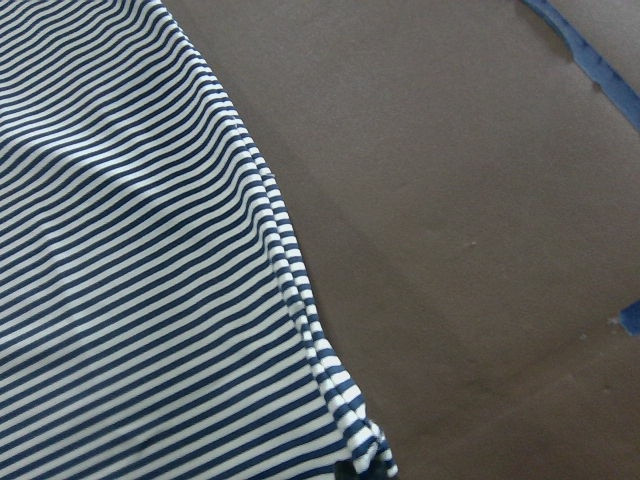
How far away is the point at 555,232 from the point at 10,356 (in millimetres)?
251

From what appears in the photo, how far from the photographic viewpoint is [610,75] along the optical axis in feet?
0.66

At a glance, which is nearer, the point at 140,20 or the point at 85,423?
the point at 85,423

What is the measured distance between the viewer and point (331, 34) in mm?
231

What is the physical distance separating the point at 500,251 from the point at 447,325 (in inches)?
1.49

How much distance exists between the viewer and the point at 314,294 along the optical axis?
20.0 centimetres

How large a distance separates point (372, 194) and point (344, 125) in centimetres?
3.7

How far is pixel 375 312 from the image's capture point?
19.4 centimetres

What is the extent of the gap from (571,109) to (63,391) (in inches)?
10.11

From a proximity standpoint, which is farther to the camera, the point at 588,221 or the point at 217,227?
the point at 217,227

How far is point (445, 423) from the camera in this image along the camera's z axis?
17.9 cm

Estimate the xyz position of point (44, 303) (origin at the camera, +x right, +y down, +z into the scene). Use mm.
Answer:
(-133, 31, 222)

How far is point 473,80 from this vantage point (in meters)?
0.21

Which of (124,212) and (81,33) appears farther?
(81,33)

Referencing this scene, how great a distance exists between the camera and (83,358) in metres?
0.21

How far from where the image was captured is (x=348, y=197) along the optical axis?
0.21 metres

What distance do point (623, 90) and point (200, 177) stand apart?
193 millimetres

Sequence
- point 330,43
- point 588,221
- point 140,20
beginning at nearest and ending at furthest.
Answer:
point 588,221
point 330,43
point 140,20

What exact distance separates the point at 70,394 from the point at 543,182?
8.90 inches

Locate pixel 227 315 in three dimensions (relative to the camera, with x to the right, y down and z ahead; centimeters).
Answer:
(-4.1, 3.4, 20.3)

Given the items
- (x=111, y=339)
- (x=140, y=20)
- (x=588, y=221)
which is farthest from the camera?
(x=140, y=20)

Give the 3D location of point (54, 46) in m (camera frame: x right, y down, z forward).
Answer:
(-0.151, -0.109, 0.261)

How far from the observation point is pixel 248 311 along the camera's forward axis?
0.20 metres
